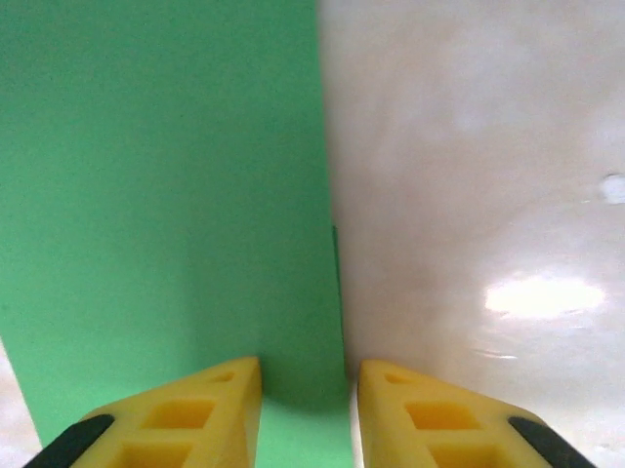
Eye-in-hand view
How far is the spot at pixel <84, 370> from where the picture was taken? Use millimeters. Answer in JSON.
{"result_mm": 109}
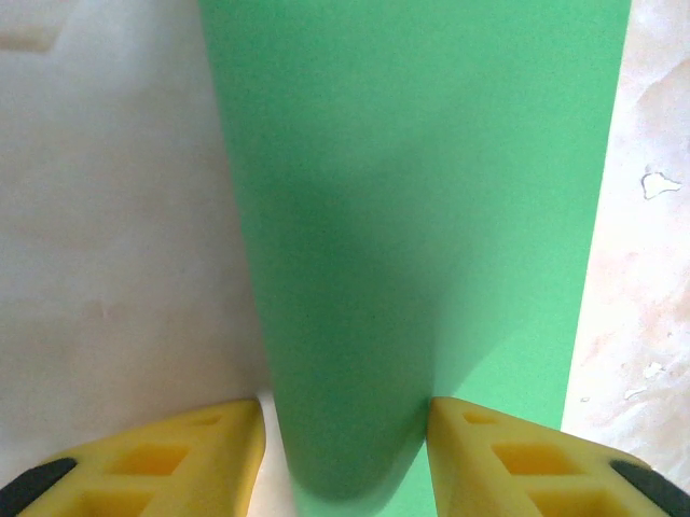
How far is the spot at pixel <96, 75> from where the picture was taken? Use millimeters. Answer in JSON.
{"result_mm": 59}
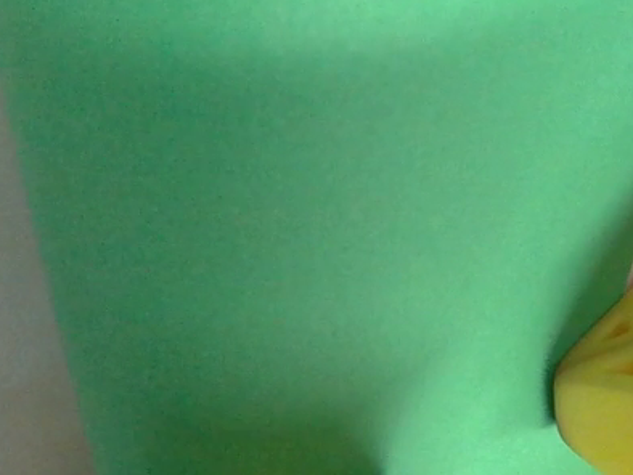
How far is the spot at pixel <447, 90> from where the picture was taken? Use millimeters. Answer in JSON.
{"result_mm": 79}
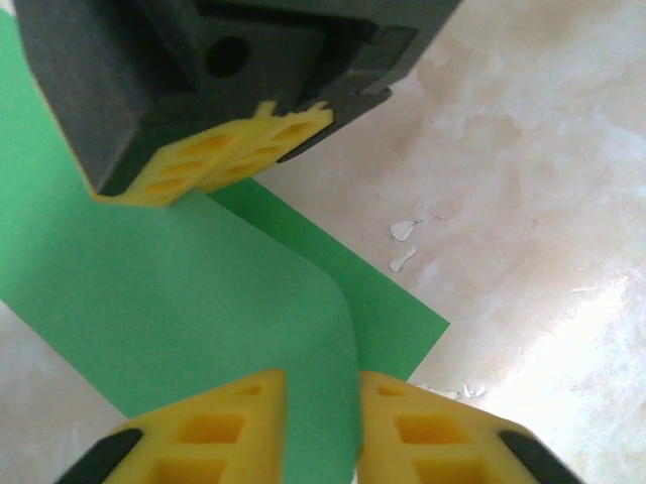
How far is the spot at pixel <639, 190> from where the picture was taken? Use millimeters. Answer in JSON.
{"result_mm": 120}
